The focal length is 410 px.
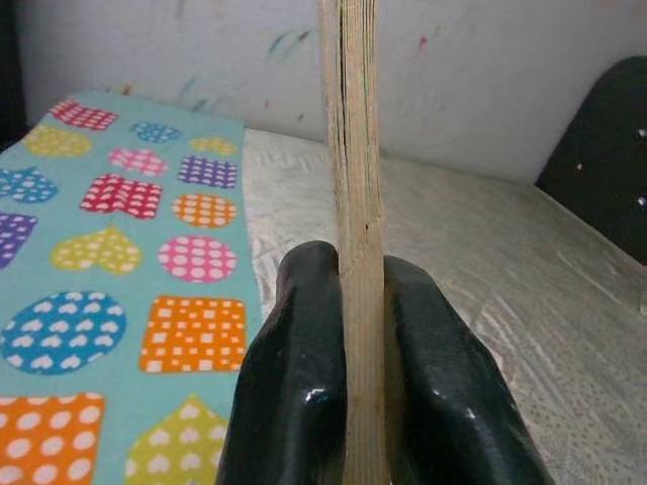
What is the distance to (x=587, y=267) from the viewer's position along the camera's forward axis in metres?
1.13

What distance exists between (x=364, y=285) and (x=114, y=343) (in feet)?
1.73

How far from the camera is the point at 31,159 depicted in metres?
0.79

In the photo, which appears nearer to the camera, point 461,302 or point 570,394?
point 570,394

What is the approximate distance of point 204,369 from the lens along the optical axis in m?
0.52

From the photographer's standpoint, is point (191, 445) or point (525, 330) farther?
point (525, 330)

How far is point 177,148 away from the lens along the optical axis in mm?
1001

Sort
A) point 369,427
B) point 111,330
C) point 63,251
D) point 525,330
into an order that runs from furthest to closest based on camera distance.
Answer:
point 525,330 > point 63,251 > point 111,330 > point 369,427

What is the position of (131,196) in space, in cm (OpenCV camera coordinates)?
(-37.3, -8.6, 78.3)

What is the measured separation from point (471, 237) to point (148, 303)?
2.648ft

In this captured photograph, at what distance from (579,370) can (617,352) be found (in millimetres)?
151

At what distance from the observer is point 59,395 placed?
17.22 inches

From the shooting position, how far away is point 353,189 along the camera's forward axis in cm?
7.8

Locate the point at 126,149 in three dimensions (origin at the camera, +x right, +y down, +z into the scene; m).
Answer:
(-0.451, -0.209, 0.922)

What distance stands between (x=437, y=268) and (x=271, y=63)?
79.5 centimetres

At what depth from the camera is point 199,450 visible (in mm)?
429

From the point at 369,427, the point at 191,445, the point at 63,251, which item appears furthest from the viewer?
the point at 63,251

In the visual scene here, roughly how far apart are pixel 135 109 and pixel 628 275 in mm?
1451

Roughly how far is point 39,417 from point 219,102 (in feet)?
3.40

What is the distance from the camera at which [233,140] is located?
3.751 feet

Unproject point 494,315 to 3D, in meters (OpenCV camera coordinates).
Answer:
(0.327, 0.144, 0.796)

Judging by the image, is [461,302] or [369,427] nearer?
[369,427]

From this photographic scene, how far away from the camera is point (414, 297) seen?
7.3 centimetres
